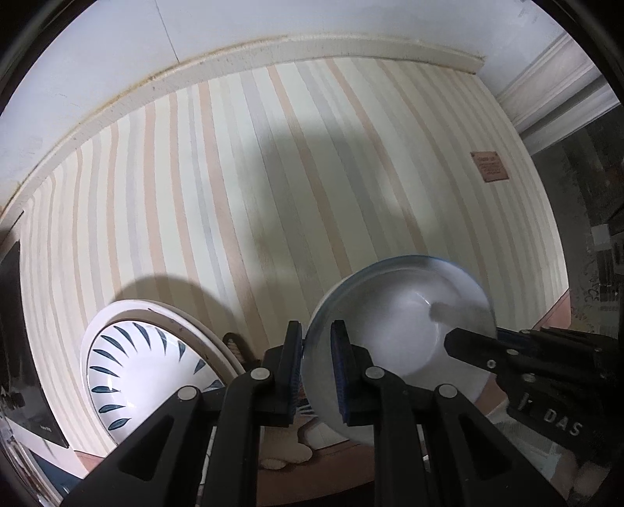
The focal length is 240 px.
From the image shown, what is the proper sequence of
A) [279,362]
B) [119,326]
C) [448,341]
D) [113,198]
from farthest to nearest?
[113,198], [119,326], [448,341], [279,362]

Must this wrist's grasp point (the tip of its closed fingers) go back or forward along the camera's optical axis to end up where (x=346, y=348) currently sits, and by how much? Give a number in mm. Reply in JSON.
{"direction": "back", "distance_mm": 39}

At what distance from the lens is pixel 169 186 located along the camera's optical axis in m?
0.214

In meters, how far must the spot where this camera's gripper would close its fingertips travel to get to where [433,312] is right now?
0.081

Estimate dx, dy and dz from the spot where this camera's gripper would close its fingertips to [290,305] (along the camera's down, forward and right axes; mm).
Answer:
(2, 84, -21)

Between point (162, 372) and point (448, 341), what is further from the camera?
point (162, 372)

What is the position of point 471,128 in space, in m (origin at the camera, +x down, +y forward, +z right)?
(-0.208, 0.263, 0.242)

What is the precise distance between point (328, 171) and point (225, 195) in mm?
107

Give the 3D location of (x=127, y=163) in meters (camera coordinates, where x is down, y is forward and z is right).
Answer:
(-0.125, 0.210, -0.231)

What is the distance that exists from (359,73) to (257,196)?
0.236 meters

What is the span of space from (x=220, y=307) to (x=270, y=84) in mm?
271

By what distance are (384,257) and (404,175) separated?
0.321 ft

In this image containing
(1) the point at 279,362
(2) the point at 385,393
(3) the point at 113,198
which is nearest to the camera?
(2) the point at 385,393

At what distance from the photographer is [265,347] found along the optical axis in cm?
20.9

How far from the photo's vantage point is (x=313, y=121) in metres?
0.236

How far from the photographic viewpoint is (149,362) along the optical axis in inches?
6.92

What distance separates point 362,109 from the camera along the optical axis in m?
0.244

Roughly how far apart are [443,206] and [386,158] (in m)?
0.085

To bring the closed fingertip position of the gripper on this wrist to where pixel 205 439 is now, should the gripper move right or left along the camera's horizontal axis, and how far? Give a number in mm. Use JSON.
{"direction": "left", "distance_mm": 35}

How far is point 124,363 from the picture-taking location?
0.169 meters

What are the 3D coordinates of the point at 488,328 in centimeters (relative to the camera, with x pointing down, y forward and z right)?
(4.0, 11.5, 10.8)

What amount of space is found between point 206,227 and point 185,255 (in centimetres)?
3.4

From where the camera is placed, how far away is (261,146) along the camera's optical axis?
8.94 inches

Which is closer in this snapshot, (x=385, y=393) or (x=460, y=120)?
(x=385, y=393)

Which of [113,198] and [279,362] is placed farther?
[113,198]

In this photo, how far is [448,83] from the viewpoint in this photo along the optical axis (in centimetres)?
27.2

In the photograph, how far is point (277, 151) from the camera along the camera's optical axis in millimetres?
228
